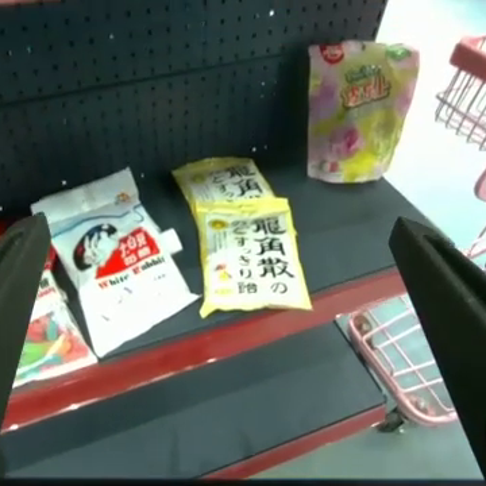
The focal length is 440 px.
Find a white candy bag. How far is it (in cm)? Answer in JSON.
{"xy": [111, 243], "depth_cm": 54.9}
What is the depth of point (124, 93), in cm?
59.3
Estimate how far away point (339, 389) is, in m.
0.897
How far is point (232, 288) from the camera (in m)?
0.532
